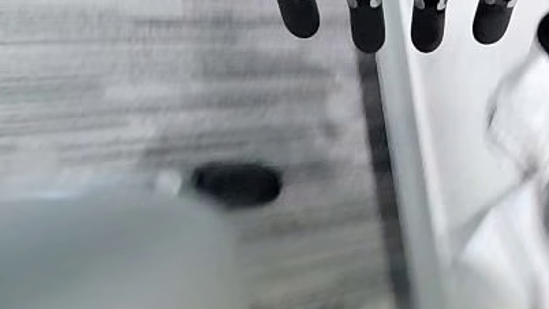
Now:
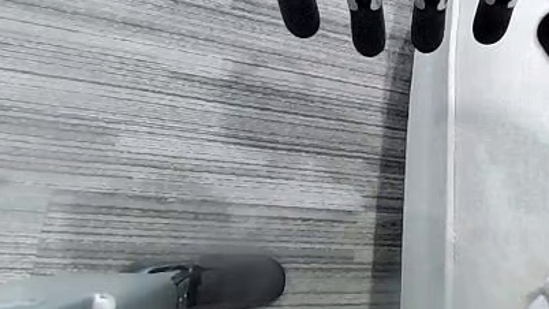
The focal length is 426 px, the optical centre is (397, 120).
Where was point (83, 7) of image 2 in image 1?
out of view
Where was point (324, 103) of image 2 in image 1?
hidden
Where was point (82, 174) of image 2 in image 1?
[81, 128]
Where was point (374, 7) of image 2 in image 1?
on the gripper
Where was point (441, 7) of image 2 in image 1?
on the gripper
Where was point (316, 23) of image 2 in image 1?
on the gripper
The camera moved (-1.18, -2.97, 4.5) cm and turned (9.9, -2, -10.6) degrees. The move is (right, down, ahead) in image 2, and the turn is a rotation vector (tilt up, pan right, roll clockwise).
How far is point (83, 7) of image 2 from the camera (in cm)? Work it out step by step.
Match in image 1: out of view, so can't triangulate
Depth by eye ≈ 52.5 cm
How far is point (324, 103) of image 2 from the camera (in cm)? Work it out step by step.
Match in image 1: hidden, so can't triangulate
Depth by eye ≈ 60.5 cm
